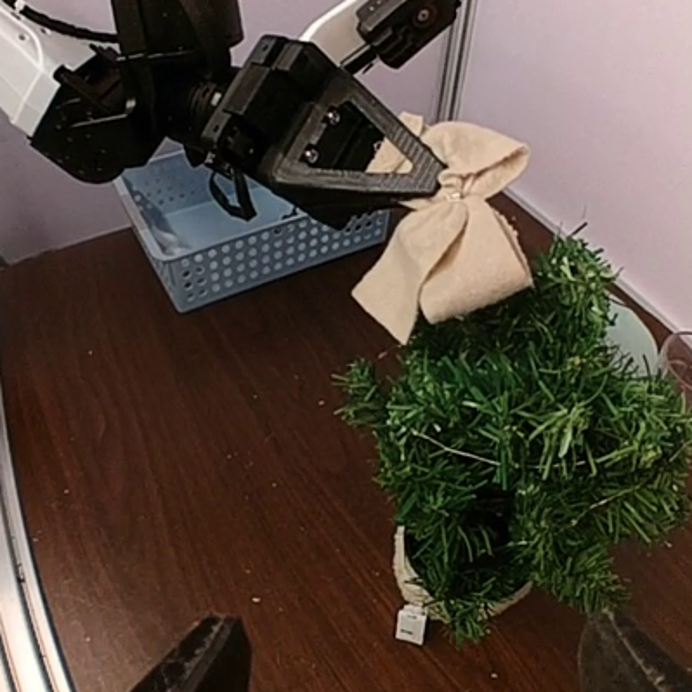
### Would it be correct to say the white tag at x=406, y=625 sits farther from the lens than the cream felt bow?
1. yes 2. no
1. yes

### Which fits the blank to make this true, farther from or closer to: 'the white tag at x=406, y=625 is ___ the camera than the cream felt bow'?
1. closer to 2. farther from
2. farther from

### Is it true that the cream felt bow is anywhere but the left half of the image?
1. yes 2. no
1. yes

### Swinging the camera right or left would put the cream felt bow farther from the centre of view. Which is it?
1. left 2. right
1. left

